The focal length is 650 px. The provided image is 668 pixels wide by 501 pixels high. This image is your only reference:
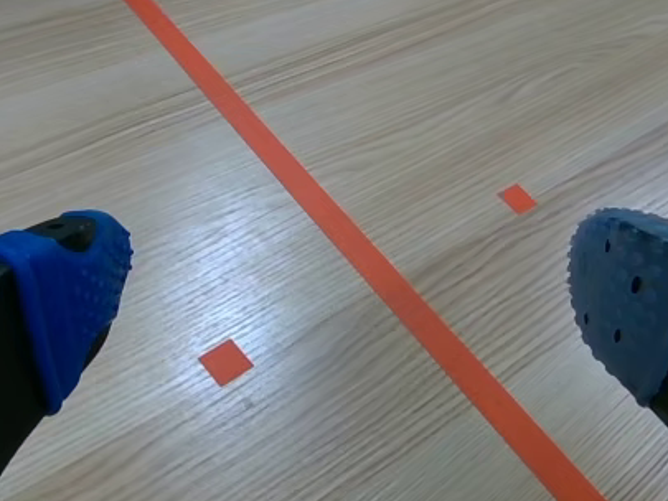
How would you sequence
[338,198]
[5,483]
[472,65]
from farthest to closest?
[472,65]
[338,198]
[5,483]

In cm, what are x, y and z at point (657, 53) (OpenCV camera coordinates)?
(27.4, -16.8, 55.3)

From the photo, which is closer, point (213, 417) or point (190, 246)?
point (213, 417)

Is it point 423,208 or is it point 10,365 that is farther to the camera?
point 423,208

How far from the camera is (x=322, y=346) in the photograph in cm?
34.0

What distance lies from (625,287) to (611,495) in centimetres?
25.4

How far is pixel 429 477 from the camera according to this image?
308 millimetres

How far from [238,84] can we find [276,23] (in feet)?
0.272

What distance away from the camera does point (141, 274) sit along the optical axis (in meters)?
0.349

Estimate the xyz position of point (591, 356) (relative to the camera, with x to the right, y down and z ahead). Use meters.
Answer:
(0.139, 0.057, 0.361)

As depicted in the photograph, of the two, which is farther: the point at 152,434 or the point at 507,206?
the point at 507,206

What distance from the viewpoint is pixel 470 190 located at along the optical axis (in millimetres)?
424

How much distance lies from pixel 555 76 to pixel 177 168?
0.307 metres

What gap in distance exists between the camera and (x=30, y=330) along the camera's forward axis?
9.2 centimetres

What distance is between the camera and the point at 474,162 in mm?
439

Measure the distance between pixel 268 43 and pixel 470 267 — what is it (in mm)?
235

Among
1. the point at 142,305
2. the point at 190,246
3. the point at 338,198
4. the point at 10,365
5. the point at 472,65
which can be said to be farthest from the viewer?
the point at 472,65

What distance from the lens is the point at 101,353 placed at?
318mm

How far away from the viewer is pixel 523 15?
1.835ft

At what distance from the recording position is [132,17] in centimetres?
48.2

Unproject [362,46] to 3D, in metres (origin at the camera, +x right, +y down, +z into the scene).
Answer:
(0.022, -0.159, 0.499)

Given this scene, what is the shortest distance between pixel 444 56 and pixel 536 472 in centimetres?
32.0

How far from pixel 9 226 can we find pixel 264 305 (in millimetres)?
152
